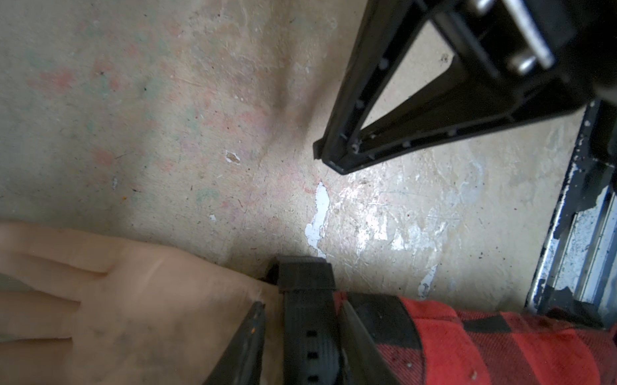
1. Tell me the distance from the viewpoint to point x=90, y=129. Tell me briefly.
It's about 12.9 cm away.
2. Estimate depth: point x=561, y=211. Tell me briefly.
I'd say 18.8 cm.
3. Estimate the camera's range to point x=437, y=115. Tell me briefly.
Roughly 8.6 cm.
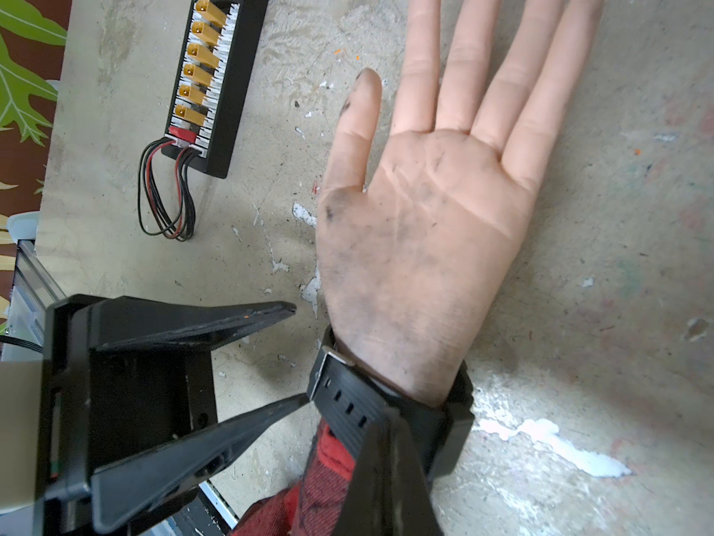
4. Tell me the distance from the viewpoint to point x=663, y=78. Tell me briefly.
It's about 10.9 cm away.
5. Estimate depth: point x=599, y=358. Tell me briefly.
I'd say 12.1 cm.
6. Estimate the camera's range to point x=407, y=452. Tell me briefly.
Roughly 7.8 cm.
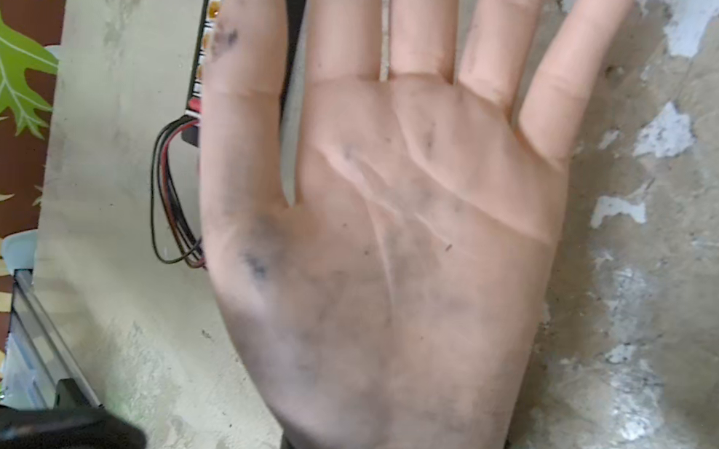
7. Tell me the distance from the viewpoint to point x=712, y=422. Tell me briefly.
It's about 11.1 cm away.
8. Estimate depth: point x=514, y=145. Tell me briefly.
I'd say 12.2 cm.
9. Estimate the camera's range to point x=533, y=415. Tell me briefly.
Roughly 14.8 cm.
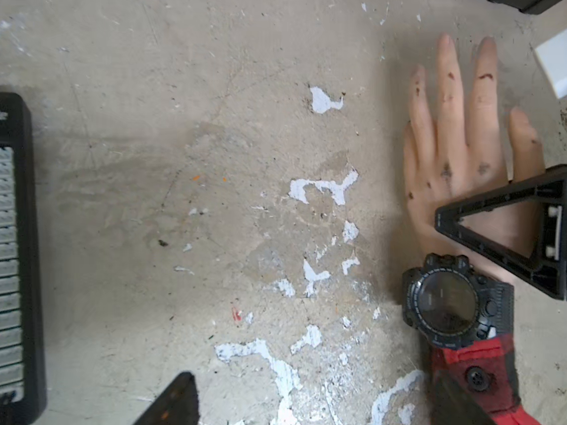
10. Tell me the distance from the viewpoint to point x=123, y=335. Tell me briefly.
It's about 18.8 cm away.
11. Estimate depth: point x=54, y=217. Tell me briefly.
I'd say 18.6 cm.
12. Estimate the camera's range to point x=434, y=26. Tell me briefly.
Roughly 33.8 cm.
